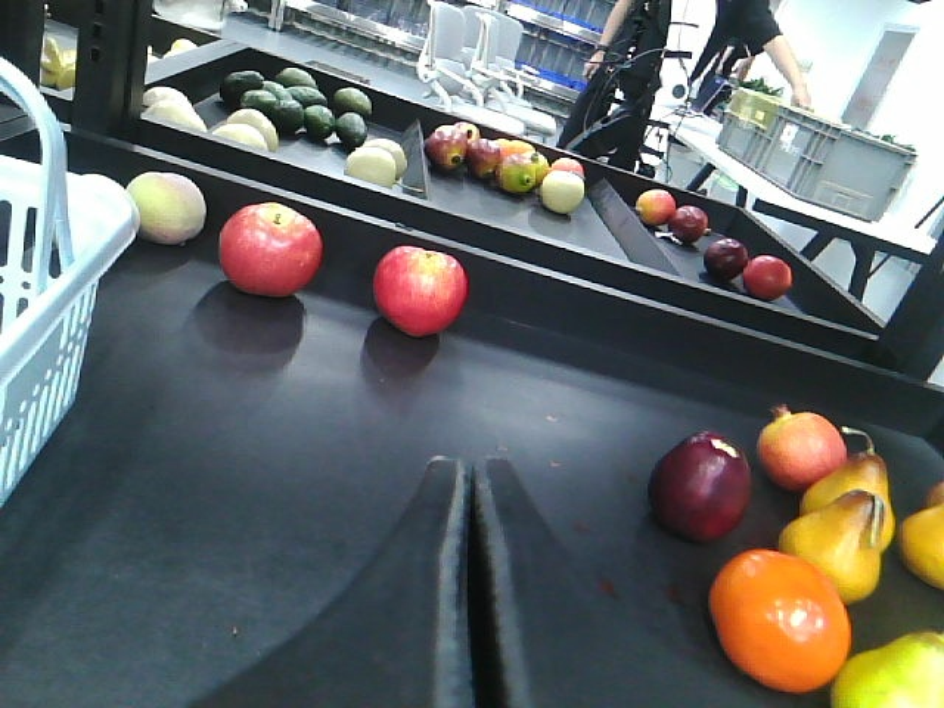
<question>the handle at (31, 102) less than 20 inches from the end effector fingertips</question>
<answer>yep</answer>
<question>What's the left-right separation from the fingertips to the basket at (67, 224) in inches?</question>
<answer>left 7.7 inches</answer>
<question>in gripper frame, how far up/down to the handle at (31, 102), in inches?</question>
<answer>up 1.9 inches</answer>
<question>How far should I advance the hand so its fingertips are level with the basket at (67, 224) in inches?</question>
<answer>approximately 10.2 inches</answer>
